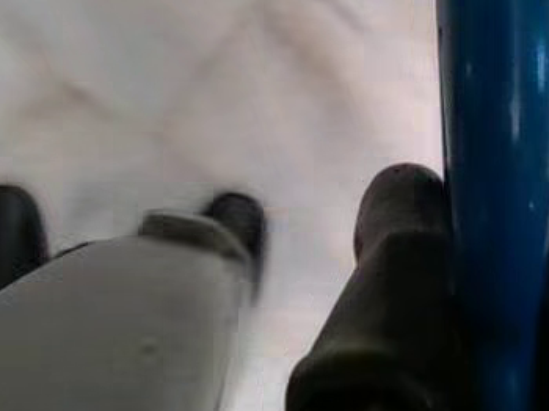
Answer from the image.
- depth of the spot at pixel 276,198
[mm] Use a full sentence.
- From where the picture was taken, the spot at pixel 276,198 is about 565 mm away.
- depth of the spot at pixel 115,193
[mm] Use a full sentence.
- From where the picture was taken, the spot at pixel 115,193 is about 577 mm away.
- depth of the spot at pixel 156,174
[mm] Use a full sentence.
- From where the picture was taken, the spot at pixel 156,174 is about 572 mm away.
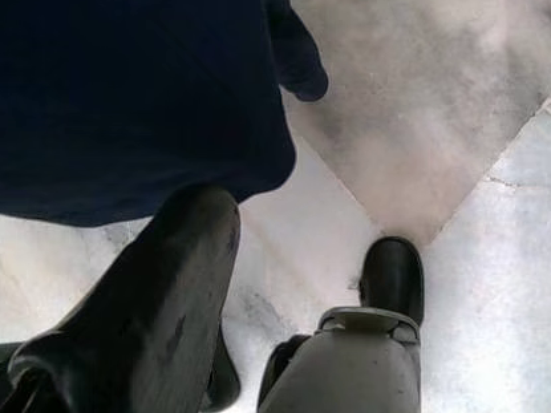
- depth of the spot at pixel 433,181
[mm] Use a full sentence.
- From where the picture was taken, the spot at pixel 433,181 is about 582 mm away.
- depth of the spot at pixel 454,312
[mm] Use a full sentence.
- From where the picture was taken, the spot at pixel 454,312 is about 588 mm away.
- depth of the pale marble floor at 457,76
[mm] Use a full sentence.
- From where the picture was taken, the pale marble floor at 457,76 is about 563 mm away.
